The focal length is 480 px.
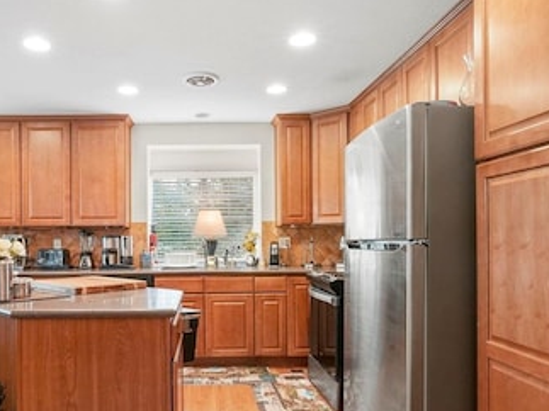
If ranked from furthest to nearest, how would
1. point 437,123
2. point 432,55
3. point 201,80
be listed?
point 201,80
point 432,55
point 437,123

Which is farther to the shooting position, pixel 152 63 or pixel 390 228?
pixel 152 63

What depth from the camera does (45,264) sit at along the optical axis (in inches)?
175

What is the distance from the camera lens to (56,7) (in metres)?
2.43

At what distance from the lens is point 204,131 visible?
4948 millimetres

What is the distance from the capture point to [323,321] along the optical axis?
3.52 meters

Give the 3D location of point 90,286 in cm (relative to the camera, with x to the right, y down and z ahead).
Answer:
(-92, 41, 228)

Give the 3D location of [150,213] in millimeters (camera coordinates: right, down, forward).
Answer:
(-1296, 87, 4848)

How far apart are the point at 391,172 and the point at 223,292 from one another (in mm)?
2524

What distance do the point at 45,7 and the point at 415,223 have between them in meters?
2.09

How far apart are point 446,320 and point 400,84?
1.98 metres

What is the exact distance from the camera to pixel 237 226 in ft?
16.2

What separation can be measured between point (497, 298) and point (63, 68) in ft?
9.73

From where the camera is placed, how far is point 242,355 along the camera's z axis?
421cm

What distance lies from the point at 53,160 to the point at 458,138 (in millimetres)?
3648

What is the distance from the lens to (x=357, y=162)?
248cm

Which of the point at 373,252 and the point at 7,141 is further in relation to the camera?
the point at 7,141

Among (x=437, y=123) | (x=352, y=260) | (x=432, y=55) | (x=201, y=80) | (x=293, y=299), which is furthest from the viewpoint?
(x=293, y=299)

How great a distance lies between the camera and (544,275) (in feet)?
5.09

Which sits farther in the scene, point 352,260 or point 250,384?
point 250,384

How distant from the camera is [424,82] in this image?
3.09m

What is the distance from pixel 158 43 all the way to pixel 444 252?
205cm

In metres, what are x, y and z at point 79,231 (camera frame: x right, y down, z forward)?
(-2.01, 0.27, 4.69)
